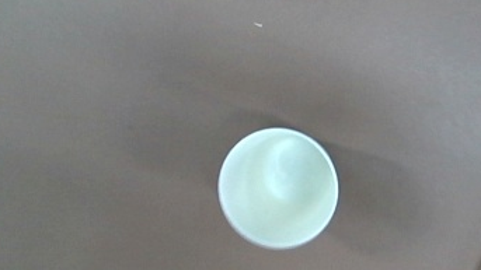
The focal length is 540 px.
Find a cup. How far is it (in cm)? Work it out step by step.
Location: (279, 190)
Endpoints: (278, 128), (278, 248)
Span in pixels = 248 - 128 = 120 px
True span ≈ 8.6 cm
Depth = focal length · true span / span in pixels = 540 · 8.6 / 120 = 38.7 cm
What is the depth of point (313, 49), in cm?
41.0
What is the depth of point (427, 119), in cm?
40.6
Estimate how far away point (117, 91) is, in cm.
42.9
